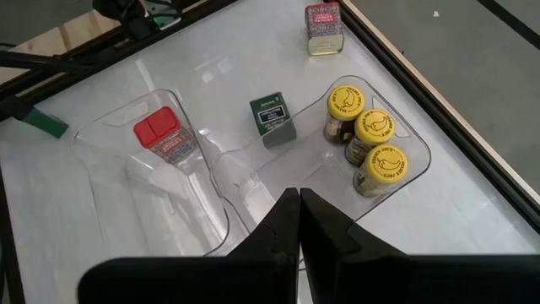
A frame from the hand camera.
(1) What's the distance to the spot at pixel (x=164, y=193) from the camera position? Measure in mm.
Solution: The depth is 471mm.
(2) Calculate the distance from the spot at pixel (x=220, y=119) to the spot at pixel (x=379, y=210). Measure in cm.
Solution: I'd say 31.8cm.
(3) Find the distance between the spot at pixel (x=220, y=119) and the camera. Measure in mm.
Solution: 512mm.
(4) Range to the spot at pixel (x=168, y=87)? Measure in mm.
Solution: Approximately 550mm.
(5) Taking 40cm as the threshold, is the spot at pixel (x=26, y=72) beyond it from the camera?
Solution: Yep
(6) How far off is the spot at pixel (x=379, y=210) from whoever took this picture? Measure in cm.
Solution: The depth is 42.5cm.
